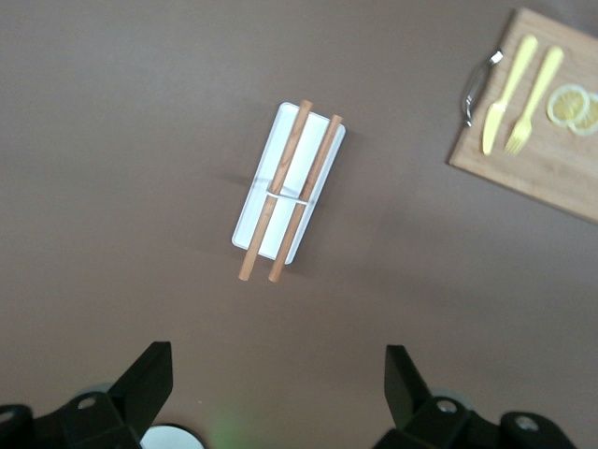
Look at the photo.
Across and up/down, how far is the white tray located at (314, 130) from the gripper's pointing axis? 0.029m to the right, then 0.177m up
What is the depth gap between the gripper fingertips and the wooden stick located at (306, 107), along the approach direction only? 0.287m
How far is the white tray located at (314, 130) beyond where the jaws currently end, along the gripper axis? 0.407m
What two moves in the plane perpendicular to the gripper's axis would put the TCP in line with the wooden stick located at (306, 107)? 0.015m to the right, then 0.183m up
